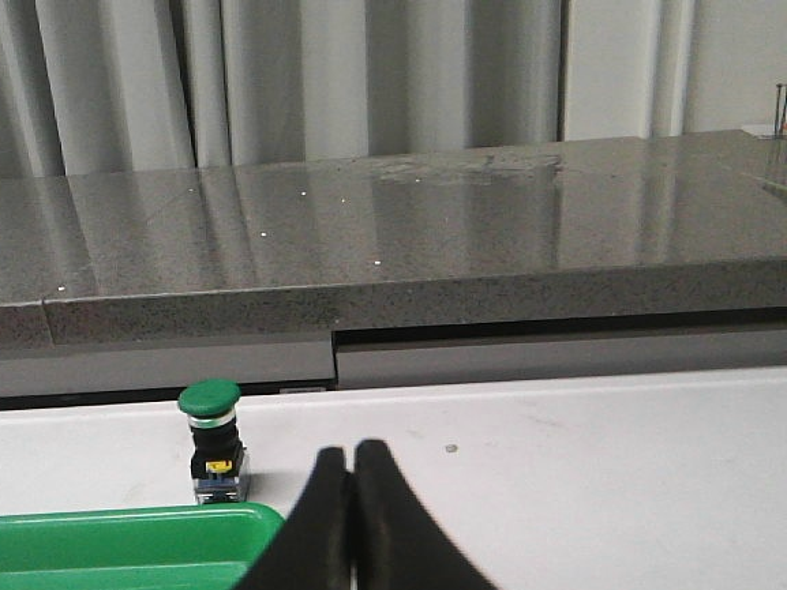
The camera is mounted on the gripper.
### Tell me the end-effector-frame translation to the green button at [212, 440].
left: 8.7 cm, down: 14.9 cm and forward: 26.0 cm

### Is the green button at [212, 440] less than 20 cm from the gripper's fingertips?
no

